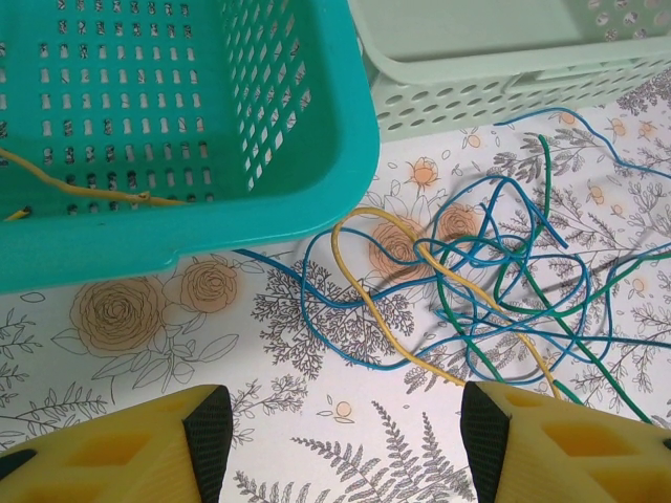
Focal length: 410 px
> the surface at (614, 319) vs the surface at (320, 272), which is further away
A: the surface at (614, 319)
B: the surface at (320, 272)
A
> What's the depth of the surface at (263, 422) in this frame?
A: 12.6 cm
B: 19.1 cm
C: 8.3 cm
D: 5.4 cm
B
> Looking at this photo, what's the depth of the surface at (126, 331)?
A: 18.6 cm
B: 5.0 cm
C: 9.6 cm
A
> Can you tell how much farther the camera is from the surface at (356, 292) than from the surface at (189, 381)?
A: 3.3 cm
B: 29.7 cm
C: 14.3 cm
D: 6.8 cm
A
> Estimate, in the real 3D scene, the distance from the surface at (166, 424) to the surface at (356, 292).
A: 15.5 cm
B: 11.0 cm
A
